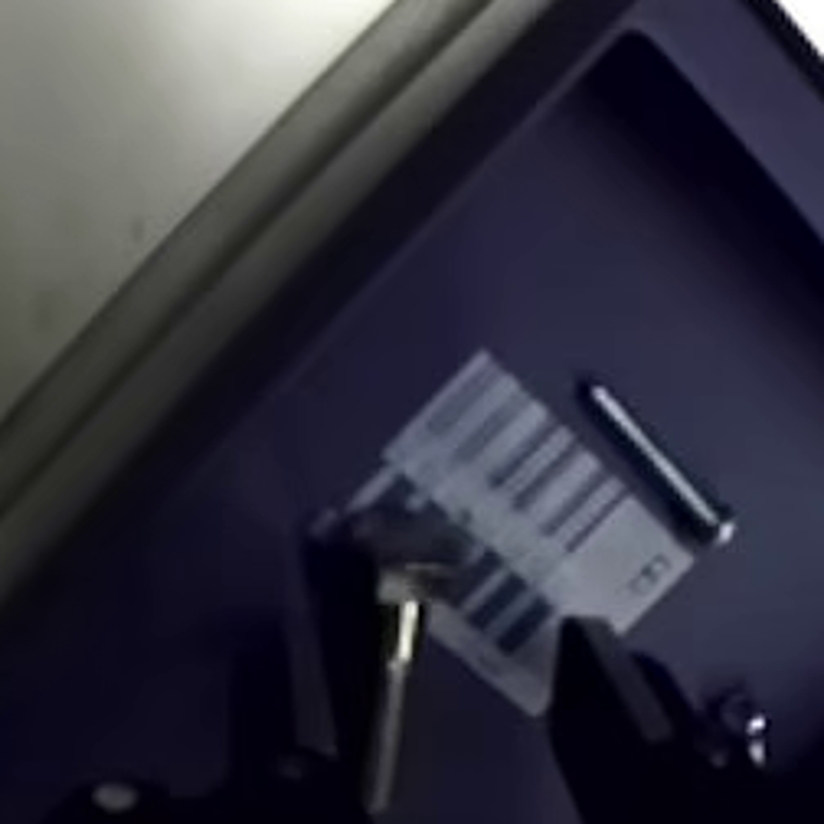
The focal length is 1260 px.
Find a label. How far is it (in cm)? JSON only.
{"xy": [485, 465], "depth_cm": 17.5}
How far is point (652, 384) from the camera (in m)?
0.171
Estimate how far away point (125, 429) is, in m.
0.179
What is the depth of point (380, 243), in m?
0.153
